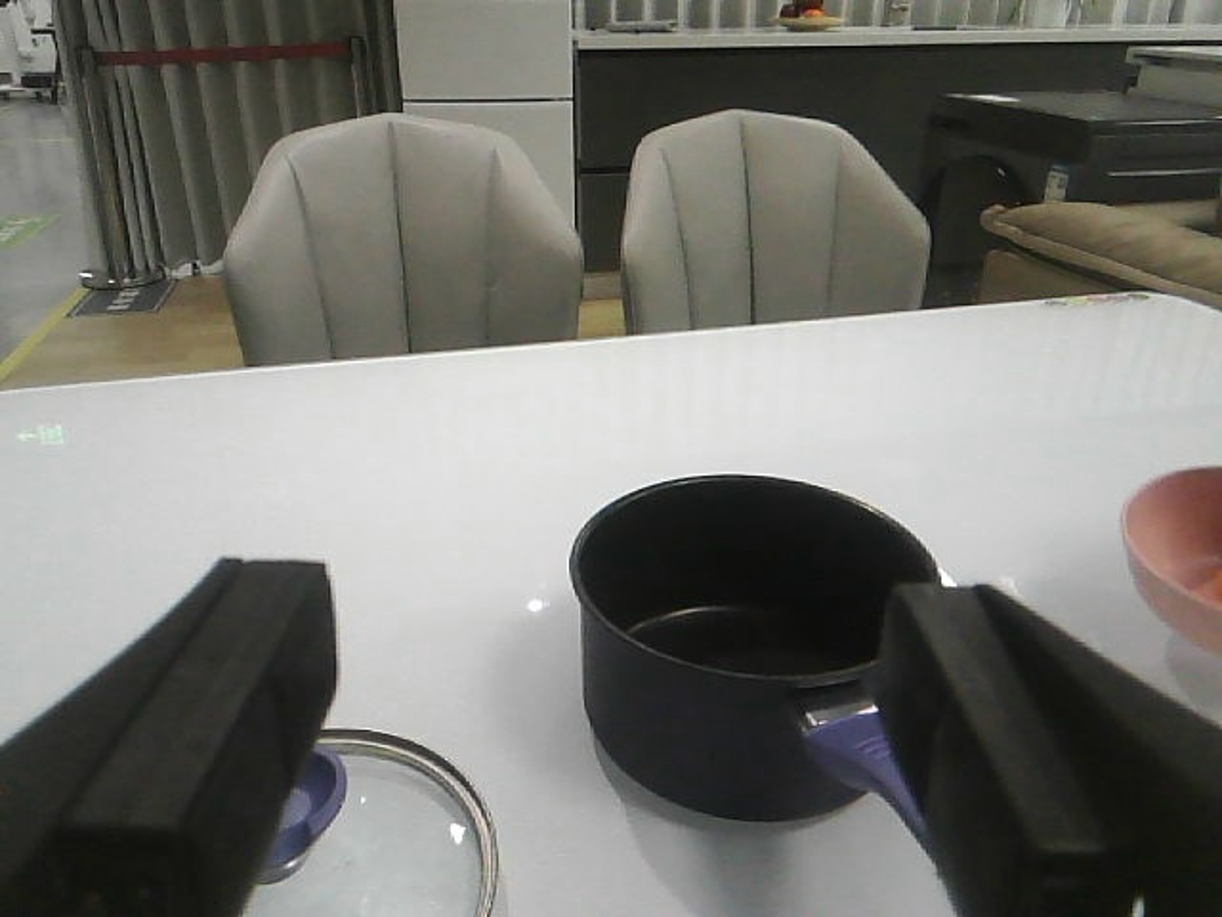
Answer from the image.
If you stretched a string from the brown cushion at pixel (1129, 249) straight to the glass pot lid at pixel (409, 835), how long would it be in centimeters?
163.0 cm.
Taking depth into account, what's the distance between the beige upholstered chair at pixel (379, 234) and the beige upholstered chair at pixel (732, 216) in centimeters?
53.0 cm.
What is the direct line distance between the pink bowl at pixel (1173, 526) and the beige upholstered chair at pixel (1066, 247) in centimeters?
136.3 cm.
